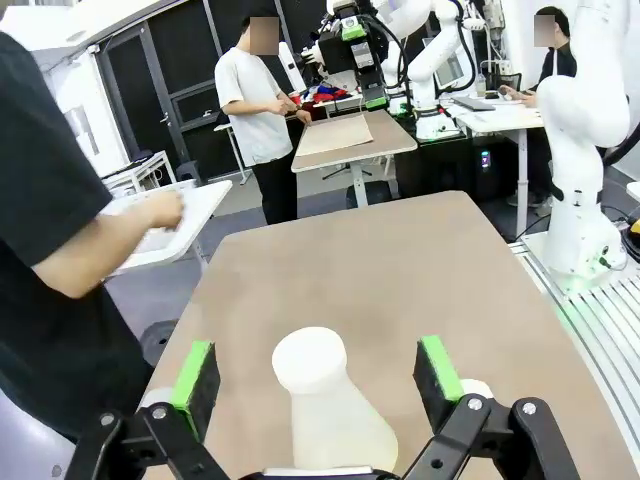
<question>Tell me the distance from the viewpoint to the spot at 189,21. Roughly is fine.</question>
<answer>approx. 13 feet</answer>
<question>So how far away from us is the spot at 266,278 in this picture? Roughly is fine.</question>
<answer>approx. 2 feet</answer>
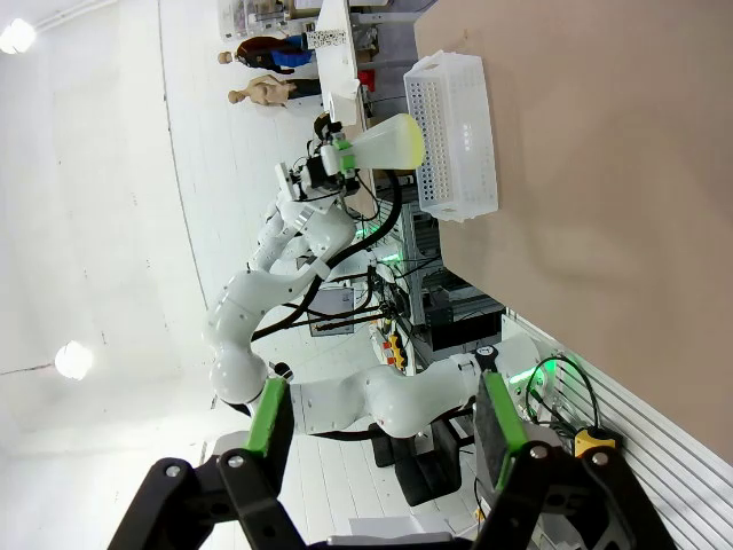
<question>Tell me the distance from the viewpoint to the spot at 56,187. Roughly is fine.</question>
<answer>approx. 11 feet</answer>
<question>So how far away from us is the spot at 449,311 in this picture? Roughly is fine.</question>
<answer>approx. 7 feet</answer>
